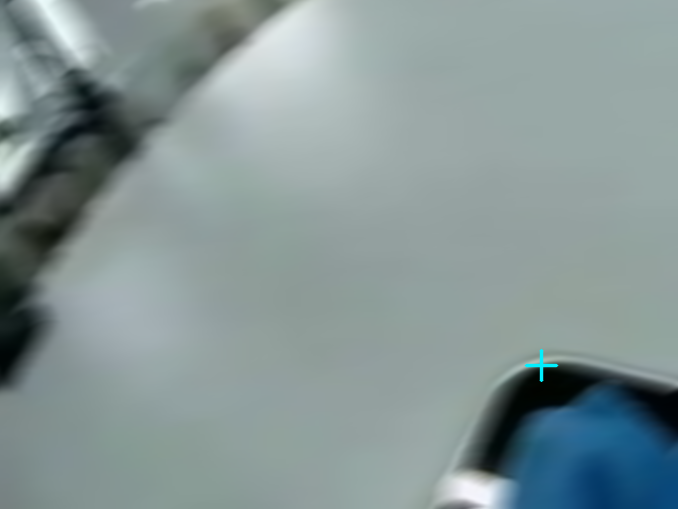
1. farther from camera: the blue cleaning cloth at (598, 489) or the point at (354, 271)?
the point at (354, 271)
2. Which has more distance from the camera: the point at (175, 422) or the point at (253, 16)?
the point at (253, 16)
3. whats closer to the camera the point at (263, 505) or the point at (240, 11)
the point at (263, 505)
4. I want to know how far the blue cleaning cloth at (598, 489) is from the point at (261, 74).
60 cm
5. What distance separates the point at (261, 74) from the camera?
61 cm
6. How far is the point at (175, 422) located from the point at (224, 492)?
6 cm
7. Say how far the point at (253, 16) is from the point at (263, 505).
478 cm
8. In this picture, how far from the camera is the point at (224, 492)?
21 cm
